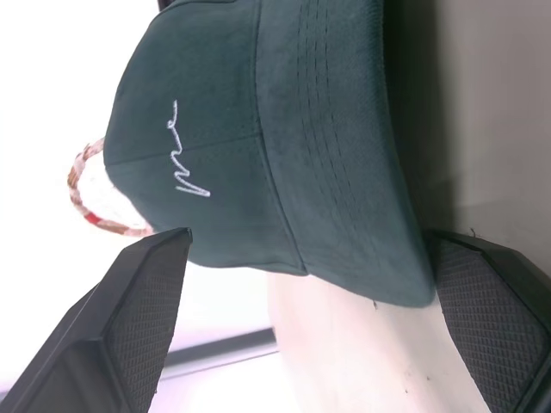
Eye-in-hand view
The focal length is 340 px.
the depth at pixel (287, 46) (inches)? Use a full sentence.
Pixel (287, 46) appears at a camera distance of 4.1 inches.
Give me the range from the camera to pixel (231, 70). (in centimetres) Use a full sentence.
Pixel (231, 70) is at a depth of 13.2 centimetres.
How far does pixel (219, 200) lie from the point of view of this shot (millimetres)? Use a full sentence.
The range from the camera to pixel (219, 200) is 155 millimetres.
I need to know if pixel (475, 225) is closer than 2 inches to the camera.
Nope
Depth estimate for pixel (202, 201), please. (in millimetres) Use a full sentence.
In this image, the depth of pixel (202, 201) is roughly 160 millimetres.
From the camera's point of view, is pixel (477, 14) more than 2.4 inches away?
Yep
